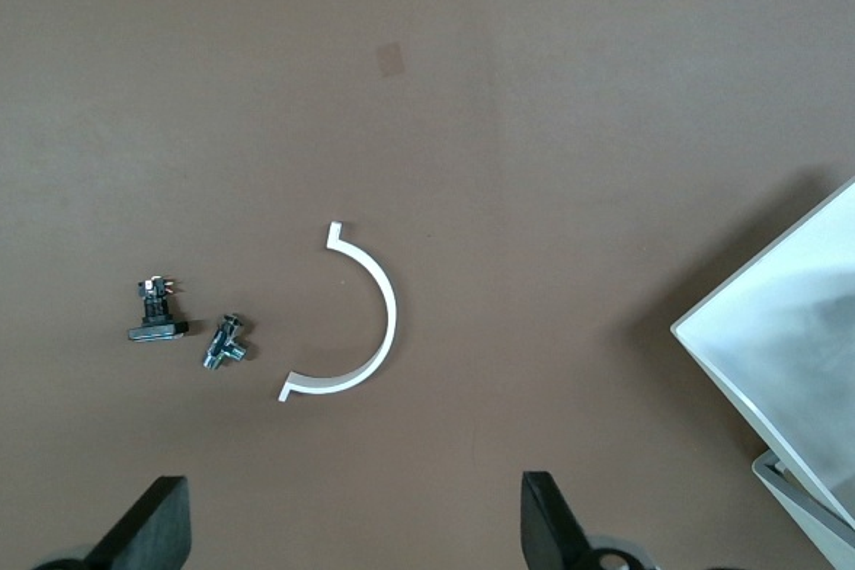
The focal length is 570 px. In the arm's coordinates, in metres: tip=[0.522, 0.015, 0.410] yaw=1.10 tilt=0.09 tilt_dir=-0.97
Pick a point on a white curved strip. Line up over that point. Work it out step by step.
White curved strip: pixel (297, 383)
Going straight down, the gripper lands at: (402, 265)
Gap right in the picture: about -0.112 m
Gap up in the picture: about -0.122 m
Picture right, in the arm's axes = (cos(yaw), sin(yaw)) = (cos(1.10), sin(1.10)) = (0.454, 0.891)
Picture up, in the arm's axes = (-sin(yaw), cos(yaw)) = (-0.891, 0.454)
Move = gap right * picture right + gap up * picture up = -0.112 * (0.454, 0.891) + (-0.122) * (-0.891, 0.454) = (0.058, -0.155) m
New position = tip + move = (0.522, 0.015) + (0.058, -0.155) = (0.580, -0.140) m
Distance to move = sqrt(0.058^2 + (-0.155)^2) = 0.165 m
Already lined up (within 0.02 m)? 0.165 >= 0.02, so no
